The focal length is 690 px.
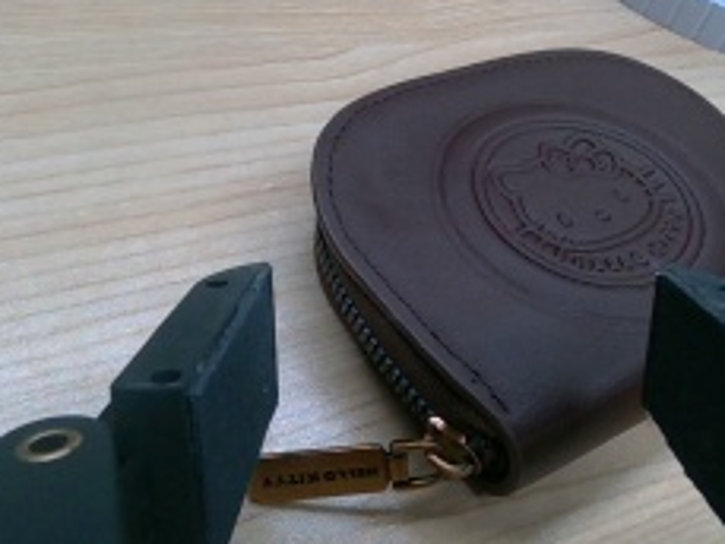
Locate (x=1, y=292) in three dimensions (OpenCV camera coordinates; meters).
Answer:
(-0.070, 0.004, 0.138)

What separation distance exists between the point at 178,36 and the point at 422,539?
0.151 metres

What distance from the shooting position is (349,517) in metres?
0.120

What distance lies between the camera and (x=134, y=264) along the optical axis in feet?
0.480

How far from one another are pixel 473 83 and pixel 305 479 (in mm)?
97

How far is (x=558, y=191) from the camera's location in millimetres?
142

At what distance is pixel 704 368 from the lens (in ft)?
0.269

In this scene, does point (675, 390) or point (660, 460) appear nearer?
point (675, 390)

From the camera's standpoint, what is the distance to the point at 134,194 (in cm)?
15.8

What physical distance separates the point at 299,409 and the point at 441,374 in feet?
0.104

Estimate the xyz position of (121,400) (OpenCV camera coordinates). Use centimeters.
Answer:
(-2.4, 1.3, 7.0)

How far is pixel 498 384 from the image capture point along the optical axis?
113 mm

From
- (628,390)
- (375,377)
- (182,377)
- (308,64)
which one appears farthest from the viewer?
(308,64)

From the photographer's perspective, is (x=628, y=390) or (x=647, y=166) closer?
(x=628, y=390)

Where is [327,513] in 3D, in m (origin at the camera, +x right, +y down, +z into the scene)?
(-0.006, 0.042, 0.120)

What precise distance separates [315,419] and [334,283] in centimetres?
2.6

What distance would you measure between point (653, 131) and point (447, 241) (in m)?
0.066

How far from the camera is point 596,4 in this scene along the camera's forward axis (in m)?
0.252

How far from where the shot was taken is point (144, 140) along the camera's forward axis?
0.169m

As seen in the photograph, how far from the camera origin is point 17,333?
0.434 ft

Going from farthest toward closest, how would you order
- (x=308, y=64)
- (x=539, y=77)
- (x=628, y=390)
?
(x=308, y=64) > (x=539, y=77) > (x=628, y=390)

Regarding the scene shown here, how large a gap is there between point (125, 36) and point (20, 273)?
0.276 ft

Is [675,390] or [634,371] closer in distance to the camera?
[675,390]
